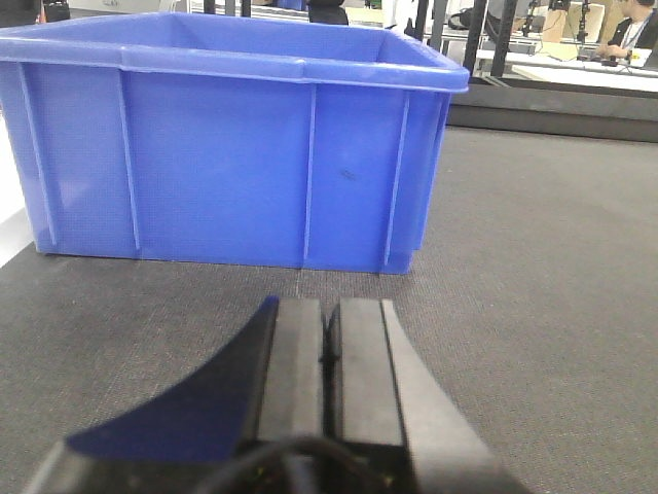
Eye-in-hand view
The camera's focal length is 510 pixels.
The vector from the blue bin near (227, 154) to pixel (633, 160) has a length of 77 centimeters.
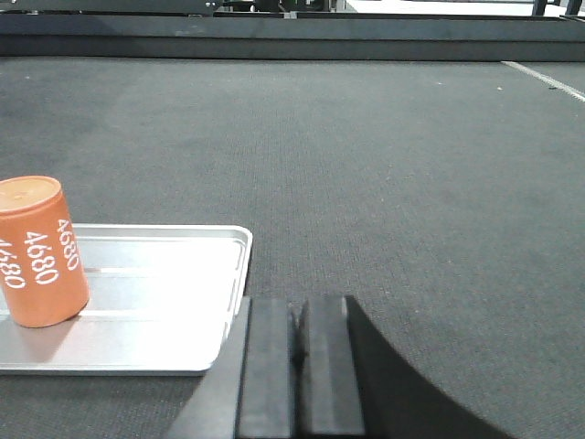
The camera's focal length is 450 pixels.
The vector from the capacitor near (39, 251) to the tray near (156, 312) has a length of 8 centimeters.
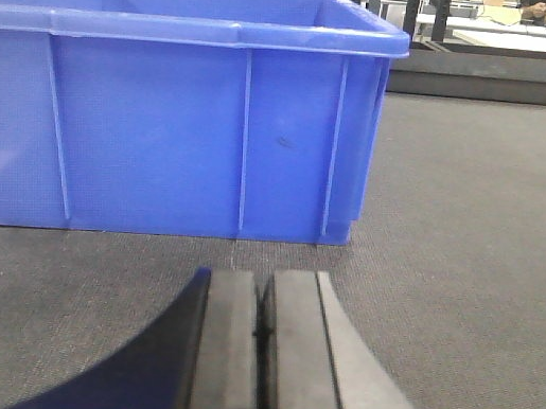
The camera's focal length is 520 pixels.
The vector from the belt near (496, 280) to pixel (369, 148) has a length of 14 centimeters.
